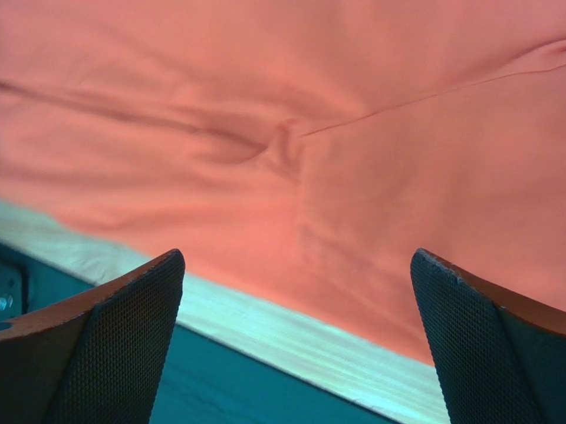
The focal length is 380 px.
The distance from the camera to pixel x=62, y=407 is 0.076 m.
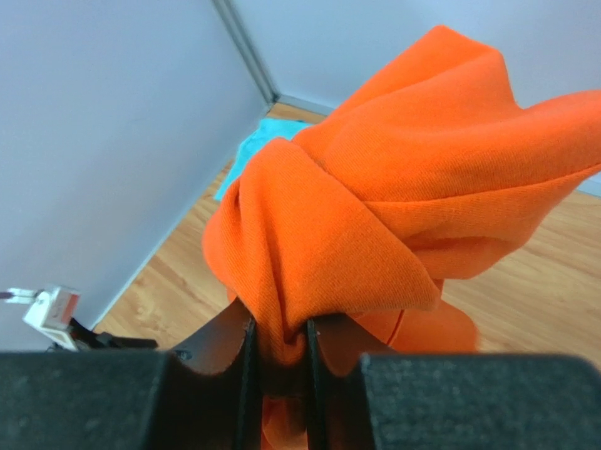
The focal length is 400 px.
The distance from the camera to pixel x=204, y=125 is 0.844 m.
